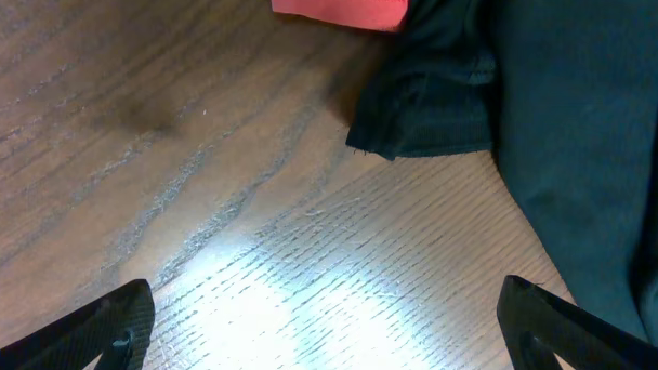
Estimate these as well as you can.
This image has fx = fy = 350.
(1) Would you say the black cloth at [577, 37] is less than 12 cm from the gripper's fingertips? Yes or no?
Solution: No
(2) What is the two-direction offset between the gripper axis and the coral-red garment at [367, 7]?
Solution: Right: 1.8 cm, then up: 7.5 cm
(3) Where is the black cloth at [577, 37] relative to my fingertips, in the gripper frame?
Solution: Right: 10.5 cm, then up: 6.4 cm, then forward: 8.4 cm
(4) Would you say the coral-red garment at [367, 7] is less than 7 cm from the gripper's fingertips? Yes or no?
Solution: No
